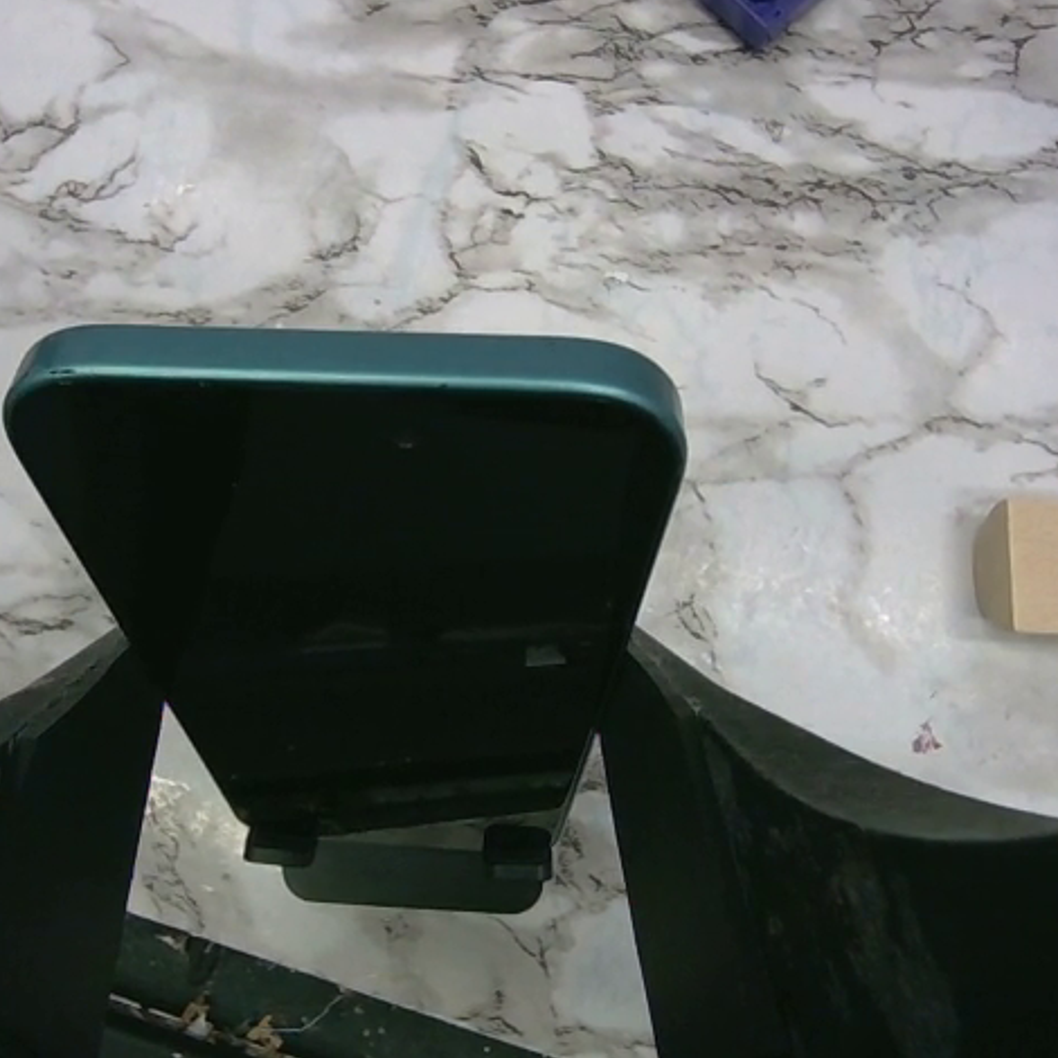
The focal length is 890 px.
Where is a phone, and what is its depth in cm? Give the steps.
Location: (370, 550)
Endpoints: (90, 575), (641, 592)
Span in pixels = √((641 - 90)² + (592 - 575)²) = 551 px
Physical span ≈ 6.9 cm
Depth = focal length × physical span / span in pixels = 890 × 6.9 / 551 = 11.1 cm
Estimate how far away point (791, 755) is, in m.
0.088
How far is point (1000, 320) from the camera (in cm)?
25.3
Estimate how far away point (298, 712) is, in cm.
14.3
